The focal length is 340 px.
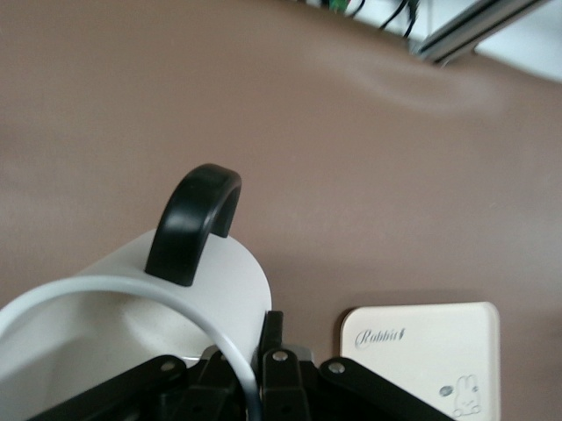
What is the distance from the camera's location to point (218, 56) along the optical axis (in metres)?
0.45

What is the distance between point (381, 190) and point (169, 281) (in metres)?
0.46

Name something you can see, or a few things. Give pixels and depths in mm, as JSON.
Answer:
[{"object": "black handle", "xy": [194, 224], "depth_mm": 101}]

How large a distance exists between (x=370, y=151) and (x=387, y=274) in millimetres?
190

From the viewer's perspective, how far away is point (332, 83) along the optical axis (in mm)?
507

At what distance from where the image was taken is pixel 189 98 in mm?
431

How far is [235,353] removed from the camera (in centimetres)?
10.4

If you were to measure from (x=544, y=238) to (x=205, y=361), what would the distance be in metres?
0.75

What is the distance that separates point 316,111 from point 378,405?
449 mm

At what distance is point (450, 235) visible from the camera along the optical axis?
0.57 metres

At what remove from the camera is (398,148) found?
1.777ft

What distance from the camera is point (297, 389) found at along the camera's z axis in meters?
0.10

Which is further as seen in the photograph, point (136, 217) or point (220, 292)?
point (136, 217)

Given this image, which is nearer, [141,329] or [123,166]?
[141,329]

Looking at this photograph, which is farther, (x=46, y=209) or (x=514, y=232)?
(x=514, y=232)

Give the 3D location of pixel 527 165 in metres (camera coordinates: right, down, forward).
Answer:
(0.467, -0.094, 0.647)

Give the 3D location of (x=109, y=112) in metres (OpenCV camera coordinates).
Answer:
(-0.205, -0.119, 0.397)

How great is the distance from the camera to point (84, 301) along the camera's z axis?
0.477 ft
